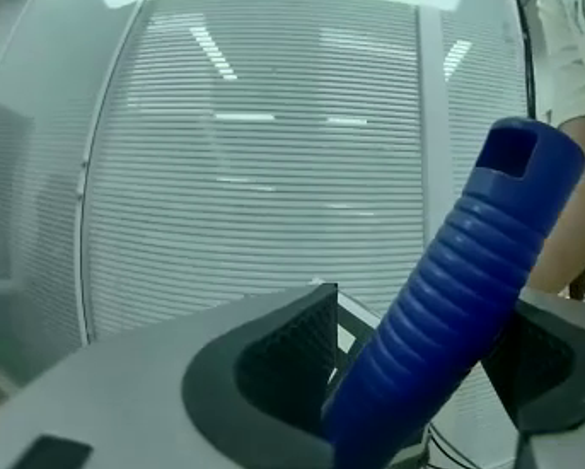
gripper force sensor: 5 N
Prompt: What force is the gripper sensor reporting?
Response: The gripper force sensor reads 5 N.

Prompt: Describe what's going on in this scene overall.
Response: A blue ribbed plastic handle sits between the dark fingers of a gripper. Behind it are glass panels with pale horizontal blinds, and bright ceiling lights are reflected in the glass. Part of a person's arm shows at the right edge.

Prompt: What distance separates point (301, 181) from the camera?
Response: 84.2 cm.

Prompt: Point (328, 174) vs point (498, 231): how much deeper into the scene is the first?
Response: 76.8 cm.

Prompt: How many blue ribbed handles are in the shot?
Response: There is one blue ribbed handle.

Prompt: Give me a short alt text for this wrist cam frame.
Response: Blue ribbed handle between dark gripper fingers

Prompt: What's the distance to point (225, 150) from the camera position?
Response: 87.9 cm.

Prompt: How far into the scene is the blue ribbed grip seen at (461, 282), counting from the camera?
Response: 6.5 cm.

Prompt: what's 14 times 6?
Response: 14 times 6 is 84.

